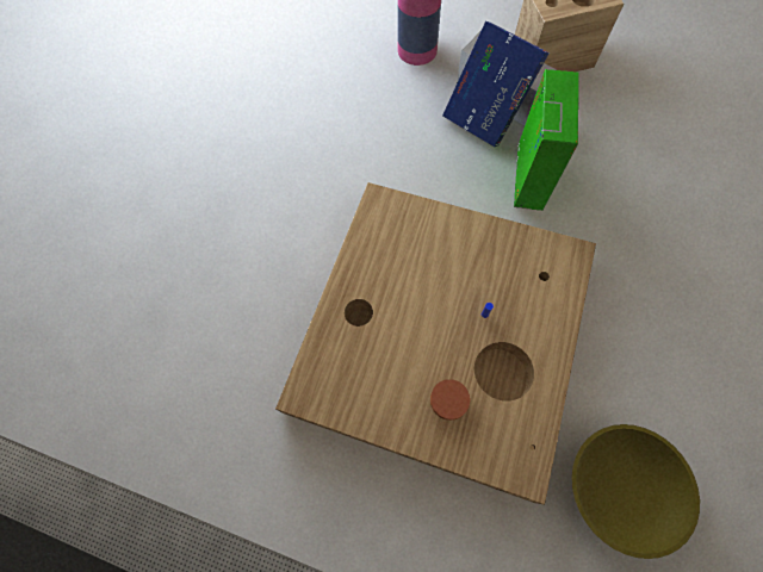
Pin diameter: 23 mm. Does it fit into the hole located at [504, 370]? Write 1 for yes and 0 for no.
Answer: 1
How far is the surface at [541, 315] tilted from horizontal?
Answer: 0 degrees
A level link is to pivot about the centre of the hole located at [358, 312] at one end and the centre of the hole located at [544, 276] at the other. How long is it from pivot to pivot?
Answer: 150 mm
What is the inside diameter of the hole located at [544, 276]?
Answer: 8 mm
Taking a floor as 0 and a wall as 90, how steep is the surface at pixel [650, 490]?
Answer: 1 degree
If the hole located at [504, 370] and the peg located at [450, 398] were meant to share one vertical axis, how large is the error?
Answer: 47 mm
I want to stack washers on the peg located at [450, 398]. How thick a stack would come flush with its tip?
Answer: 9 mm
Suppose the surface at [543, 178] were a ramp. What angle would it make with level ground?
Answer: 90 degrees
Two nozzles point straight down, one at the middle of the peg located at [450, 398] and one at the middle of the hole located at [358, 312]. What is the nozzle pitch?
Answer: 96 mm
